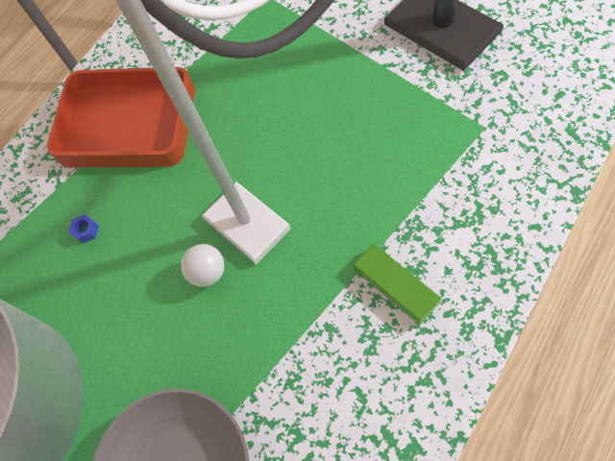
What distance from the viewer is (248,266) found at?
60.2 cm

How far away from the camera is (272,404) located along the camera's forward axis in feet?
1.785

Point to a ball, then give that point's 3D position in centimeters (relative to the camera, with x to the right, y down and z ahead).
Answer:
(202,265), at (-10.2, 3.4, 56.4)

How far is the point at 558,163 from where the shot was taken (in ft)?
1.991

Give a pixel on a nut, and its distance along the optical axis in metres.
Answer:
(79, 225), 0.640 metres

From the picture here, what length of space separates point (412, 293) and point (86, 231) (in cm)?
35.1

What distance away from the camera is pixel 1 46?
1.648 metres

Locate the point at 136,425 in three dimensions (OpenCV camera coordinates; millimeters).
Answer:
(-156, 179, 534)

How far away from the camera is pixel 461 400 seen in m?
0.525

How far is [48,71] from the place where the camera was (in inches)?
62.48

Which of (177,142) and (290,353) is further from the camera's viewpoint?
(177,142)

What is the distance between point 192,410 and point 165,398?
0.089ft

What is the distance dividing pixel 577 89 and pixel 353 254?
0.310 m

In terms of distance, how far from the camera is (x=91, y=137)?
0.691 meters

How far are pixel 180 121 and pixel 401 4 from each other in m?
0.299

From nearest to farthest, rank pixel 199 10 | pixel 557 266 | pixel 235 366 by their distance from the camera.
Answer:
pixel 199 10 < pixel 235 366 < pixel 557 266

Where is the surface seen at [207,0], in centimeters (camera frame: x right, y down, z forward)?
(-13.2, -30.2, 76.5)

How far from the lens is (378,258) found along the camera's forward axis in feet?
1.869

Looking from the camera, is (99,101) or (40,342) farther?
(99,101)
